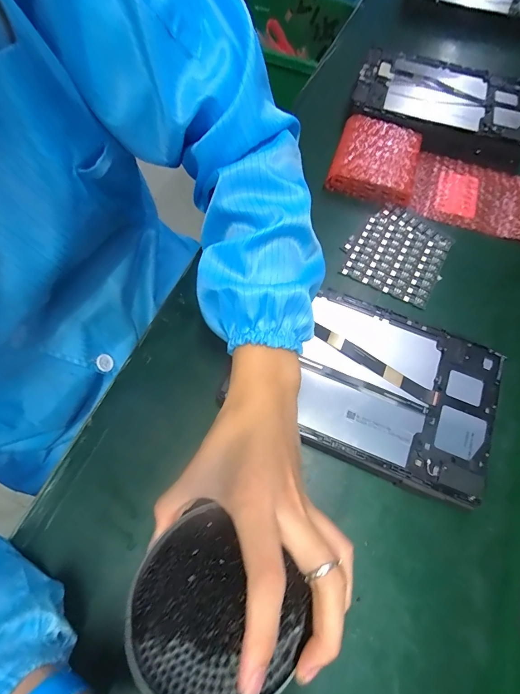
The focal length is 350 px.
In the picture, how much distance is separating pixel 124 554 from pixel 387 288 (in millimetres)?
372

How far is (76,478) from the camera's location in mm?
315

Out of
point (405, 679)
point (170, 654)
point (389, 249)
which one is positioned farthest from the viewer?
point (389, 249)

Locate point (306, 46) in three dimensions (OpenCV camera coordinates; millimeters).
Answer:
(161, -1018, 1217)

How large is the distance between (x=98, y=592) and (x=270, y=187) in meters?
0.352

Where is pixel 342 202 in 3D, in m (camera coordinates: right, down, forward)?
(0.110, -0.190, 0.465)

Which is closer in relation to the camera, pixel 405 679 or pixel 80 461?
pixel 405 679

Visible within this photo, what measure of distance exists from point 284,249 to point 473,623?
33.5 cm

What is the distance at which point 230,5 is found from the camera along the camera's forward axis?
258 mm

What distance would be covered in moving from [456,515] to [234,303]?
0.263m

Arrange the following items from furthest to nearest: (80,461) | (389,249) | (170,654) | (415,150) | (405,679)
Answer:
(415,150), (389,249), (80,461), (405,679), (170,654)

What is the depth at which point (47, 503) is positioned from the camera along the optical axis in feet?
1.005

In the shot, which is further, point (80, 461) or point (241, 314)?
point (80, 461)

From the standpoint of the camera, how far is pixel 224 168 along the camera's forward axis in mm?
274

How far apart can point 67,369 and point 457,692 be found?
1.448 ft

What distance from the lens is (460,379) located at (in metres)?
0.324

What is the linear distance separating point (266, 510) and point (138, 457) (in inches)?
6.91

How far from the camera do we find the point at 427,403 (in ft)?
1.033

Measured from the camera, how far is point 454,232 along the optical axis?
0.429 meters

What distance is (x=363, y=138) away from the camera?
18.85 inches

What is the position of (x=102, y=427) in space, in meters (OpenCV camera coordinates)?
(-0.145, 0.075, 0.329)

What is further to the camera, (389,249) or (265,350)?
(389,249)

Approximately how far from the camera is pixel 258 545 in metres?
0.184
